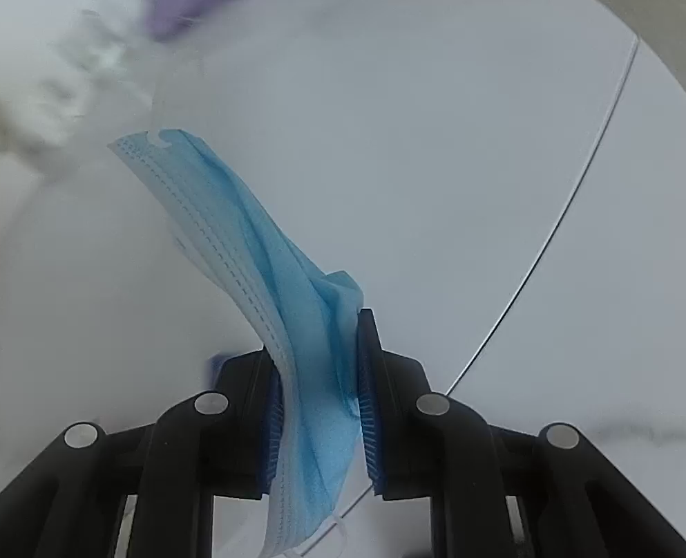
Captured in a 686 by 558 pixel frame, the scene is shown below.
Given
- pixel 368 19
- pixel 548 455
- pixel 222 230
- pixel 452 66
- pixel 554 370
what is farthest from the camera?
pixel 368 19

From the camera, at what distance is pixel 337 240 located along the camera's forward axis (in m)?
0.295

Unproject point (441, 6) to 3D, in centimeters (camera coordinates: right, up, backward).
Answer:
(9.7, 25.1, -33.3)

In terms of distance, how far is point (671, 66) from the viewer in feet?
2.983

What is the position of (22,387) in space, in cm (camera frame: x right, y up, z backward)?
(-37.8, -14.7, -39.5)

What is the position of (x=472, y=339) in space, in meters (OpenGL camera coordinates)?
(0.074, -0.036, -0.236)

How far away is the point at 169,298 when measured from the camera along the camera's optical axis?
1.119 feet

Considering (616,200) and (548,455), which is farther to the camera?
(616,200)

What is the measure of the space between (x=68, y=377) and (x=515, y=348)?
15.86 inches

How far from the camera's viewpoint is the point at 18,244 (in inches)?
20.29

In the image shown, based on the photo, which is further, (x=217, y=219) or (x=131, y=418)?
(x=131, y=418)

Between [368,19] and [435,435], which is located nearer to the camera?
[435,435]

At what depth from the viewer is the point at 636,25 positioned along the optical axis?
995 mm

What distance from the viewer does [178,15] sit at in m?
0.505

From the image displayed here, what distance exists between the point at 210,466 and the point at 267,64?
1.384ft

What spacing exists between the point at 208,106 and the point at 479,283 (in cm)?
34.1

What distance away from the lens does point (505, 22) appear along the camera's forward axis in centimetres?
29.9

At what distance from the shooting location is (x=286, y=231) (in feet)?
1.035

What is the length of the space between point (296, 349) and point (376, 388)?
0.024 m

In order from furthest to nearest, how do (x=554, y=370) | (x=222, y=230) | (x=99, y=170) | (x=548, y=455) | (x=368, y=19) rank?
(x=99, y=170)
(x=368, y=19)
(x=554, y=370)
(x=222, y=230)
(x=548, y=455)

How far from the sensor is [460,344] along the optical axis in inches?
9.38

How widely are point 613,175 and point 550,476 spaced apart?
0.233 m
